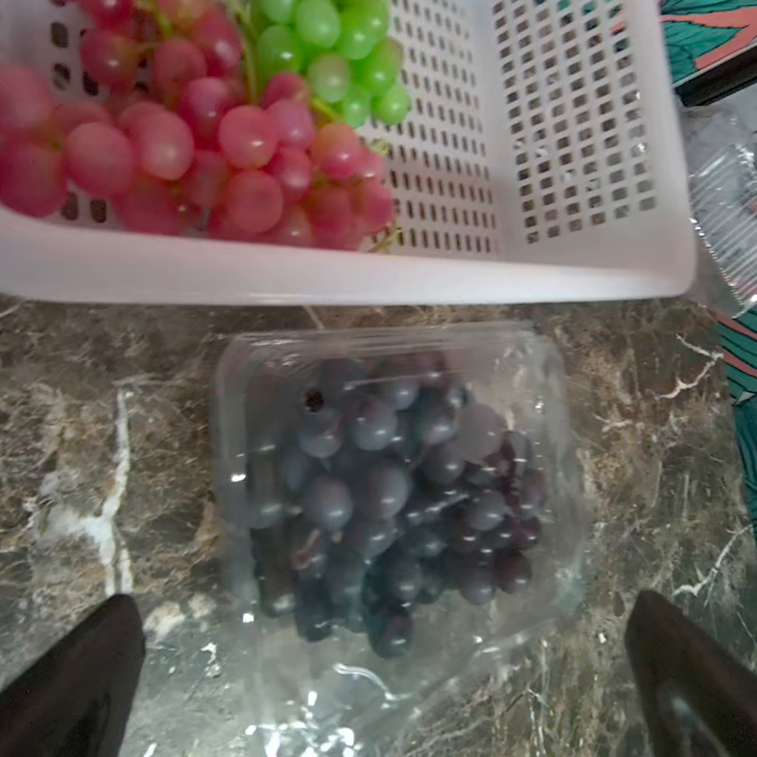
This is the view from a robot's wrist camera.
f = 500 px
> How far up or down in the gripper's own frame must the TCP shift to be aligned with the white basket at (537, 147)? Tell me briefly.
You'd move 4.3 cm up.
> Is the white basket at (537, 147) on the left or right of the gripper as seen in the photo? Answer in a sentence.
With the gripper as reference, the white basket at (537, 147) sits to the right.
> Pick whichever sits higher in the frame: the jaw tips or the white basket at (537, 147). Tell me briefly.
In the frame, the white basket at (537, 147) appears higher than the jaw tips.
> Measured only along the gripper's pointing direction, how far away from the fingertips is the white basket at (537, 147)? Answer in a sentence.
The approach depth from the fingertips to the white basket at (537, 147) is about 29.0 cm.
